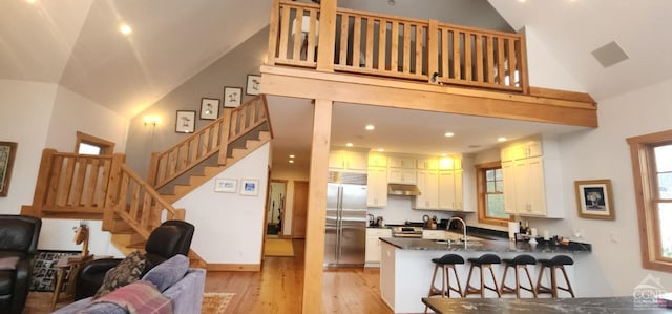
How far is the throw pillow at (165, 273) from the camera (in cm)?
201.8
